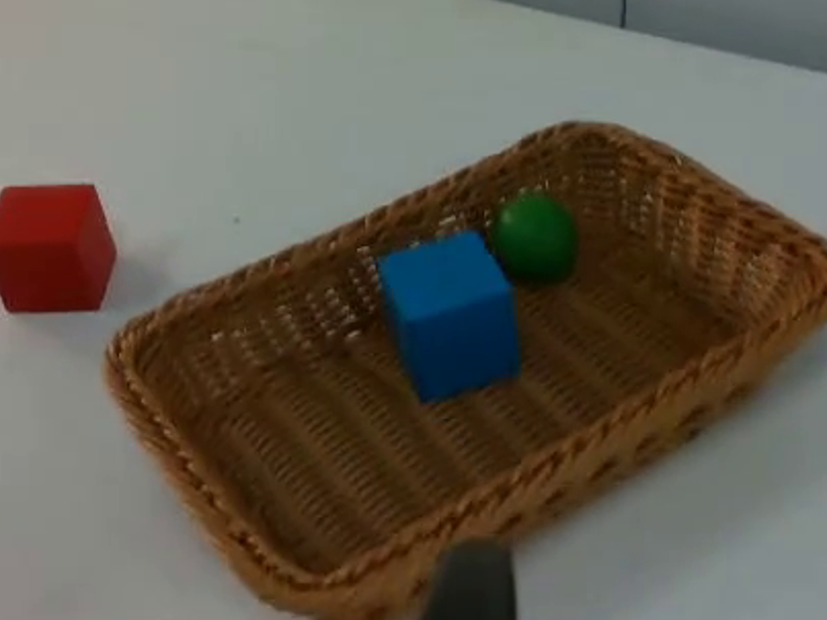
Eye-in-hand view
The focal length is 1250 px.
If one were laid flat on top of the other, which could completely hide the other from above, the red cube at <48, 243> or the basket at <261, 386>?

the basket

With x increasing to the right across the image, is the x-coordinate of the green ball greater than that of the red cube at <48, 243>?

yes

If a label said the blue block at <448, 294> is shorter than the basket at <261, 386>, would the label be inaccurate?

no

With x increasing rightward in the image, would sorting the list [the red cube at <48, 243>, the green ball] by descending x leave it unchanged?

no

